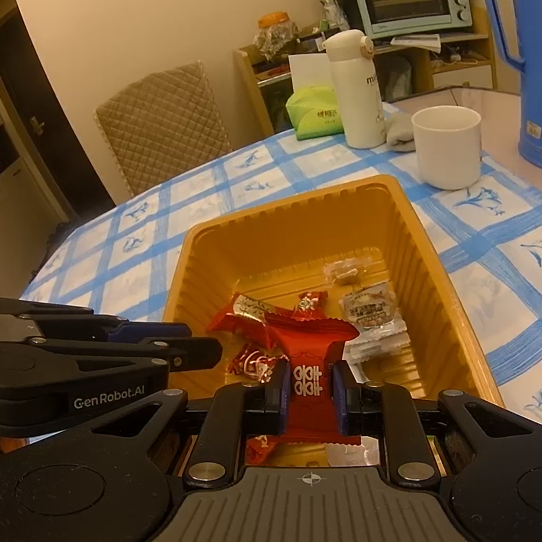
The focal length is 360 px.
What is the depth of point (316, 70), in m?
0.550
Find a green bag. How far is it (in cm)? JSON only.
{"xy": [312, 107], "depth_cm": 57.3}
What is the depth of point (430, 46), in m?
0.906
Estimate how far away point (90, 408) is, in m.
0.106
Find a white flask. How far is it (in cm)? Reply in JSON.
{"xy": [350, 51], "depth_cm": 42.5}
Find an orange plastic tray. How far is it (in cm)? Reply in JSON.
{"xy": [270, 251], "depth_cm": 36.2}
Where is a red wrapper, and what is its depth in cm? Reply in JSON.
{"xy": [244, 313], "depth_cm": 29.3}
